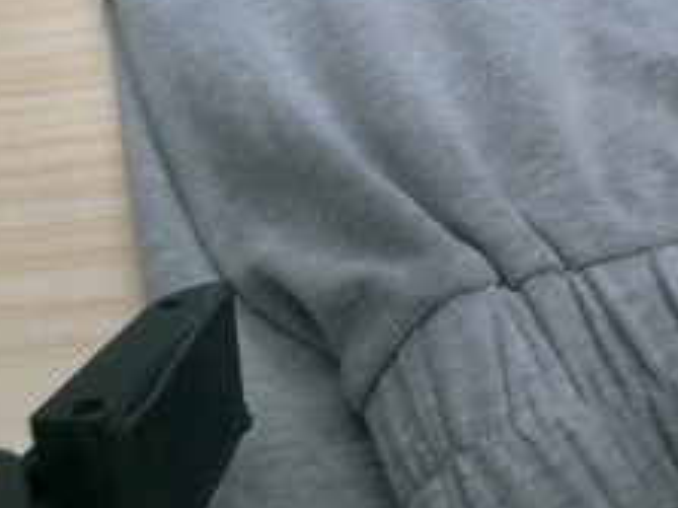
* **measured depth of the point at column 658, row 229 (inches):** 4.6
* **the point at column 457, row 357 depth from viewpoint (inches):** 4.0
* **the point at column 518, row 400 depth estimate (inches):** 3.8
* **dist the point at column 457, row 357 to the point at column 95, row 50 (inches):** 5.4
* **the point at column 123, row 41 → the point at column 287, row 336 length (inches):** 4.0
